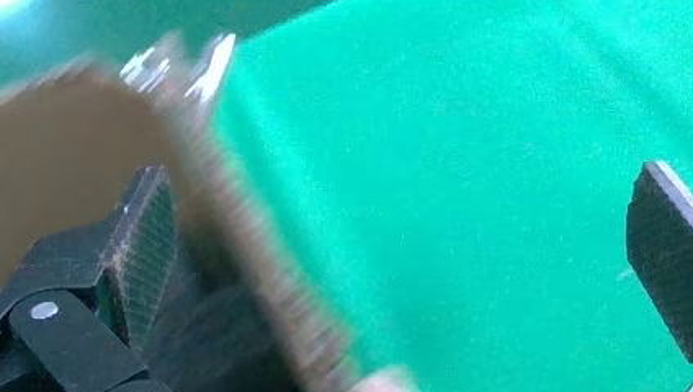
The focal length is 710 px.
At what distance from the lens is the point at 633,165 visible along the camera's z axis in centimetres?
47.0

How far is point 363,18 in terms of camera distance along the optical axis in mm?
503

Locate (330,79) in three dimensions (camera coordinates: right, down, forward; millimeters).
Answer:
(-10, -81, 485)

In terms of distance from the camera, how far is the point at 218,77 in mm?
477

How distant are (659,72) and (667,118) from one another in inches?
1.41

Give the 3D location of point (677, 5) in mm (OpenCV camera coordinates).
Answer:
(247, -142, 516)

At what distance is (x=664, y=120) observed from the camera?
0.483 m

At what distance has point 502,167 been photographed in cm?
46.7

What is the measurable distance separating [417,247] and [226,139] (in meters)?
0.142

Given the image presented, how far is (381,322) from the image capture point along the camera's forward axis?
16.84 inches

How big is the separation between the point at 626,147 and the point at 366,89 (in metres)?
0.180

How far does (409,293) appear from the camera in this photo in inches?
17.15

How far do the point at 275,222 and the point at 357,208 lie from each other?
5.2 centimetres

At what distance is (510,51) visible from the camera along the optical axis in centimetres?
49.8

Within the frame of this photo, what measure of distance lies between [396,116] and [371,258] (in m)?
0.100

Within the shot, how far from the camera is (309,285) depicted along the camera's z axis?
0.434 metres

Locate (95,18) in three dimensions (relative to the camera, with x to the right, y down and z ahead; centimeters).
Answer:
(-17.5, -12.5, 49.2)

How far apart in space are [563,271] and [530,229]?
0.033m
